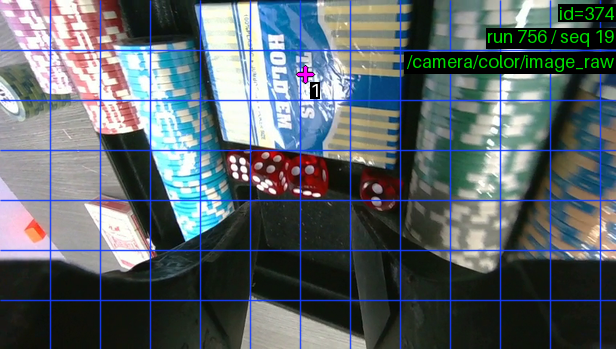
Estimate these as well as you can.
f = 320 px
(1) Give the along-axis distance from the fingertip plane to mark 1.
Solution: About 3.1 cm
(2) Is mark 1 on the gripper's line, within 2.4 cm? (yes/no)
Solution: No
